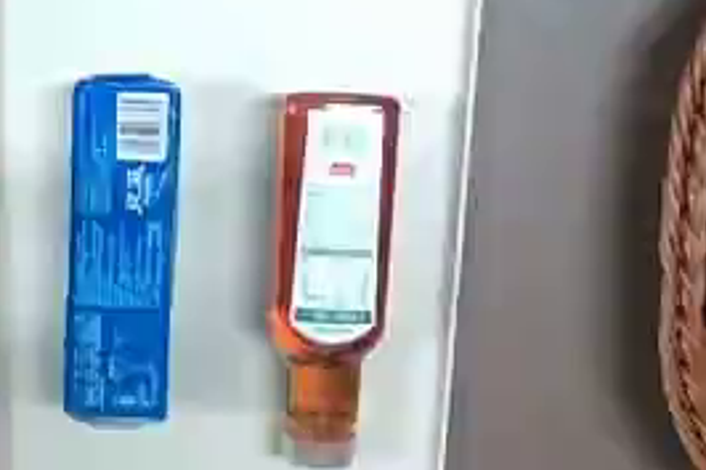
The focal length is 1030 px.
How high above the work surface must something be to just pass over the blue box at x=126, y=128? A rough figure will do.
approximately 6 cm
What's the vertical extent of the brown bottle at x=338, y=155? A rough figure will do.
approximately 6 cm
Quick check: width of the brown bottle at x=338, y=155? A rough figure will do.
approximately 5 cm
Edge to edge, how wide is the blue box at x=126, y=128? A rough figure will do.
approximately 5 cm
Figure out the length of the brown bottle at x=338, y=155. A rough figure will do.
approximately 20 cm
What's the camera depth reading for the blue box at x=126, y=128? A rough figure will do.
approximately 51 cm
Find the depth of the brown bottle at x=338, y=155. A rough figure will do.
approximately 51 cm
